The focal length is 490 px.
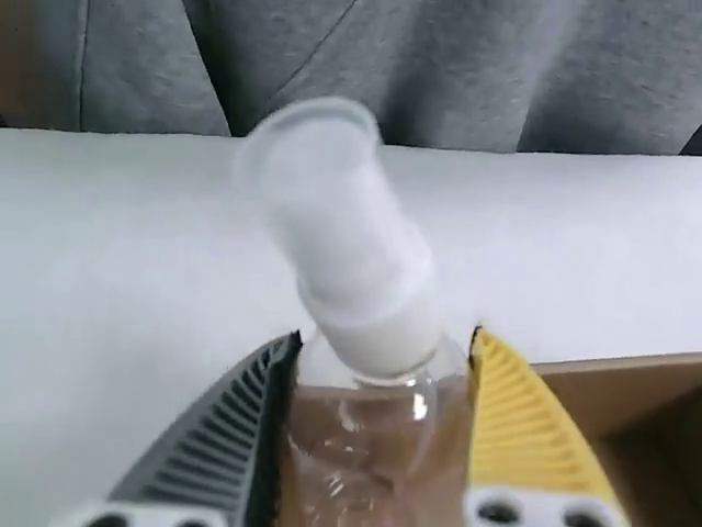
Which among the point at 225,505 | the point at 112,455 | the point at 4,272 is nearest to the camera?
the point at 225,505

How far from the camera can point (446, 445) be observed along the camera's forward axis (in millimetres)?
103

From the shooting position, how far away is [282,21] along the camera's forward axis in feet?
0.932

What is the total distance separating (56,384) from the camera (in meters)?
0.188

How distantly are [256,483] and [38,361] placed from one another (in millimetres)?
152

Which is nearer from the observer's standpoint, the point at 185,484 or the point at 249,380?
the point at 185,484

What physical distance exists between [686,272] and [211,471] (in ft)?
0.805

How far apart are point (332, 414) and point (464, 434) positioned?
0.028 meters

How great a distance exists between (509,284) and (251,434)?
0.556 feet

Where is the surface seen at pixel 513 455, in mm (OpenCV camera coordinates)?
(27, 32, 84)

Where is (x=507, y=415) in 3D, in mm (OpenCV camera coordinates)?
(29, 28, 94)

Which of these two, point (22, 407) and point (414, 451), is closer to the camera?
point (414, 451)

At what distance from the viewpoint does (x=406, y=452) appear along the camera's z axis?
0.103 metres

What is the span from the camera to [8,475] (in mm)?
165

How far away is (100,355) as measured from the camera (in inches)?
7.80

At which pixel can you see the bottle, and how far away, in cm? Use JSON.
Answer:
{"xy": [362, 440], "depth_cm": 10.4}

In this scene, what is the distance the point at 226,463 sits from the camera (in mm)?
84

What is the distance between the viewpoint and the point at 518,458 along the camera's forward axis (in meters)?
0.084
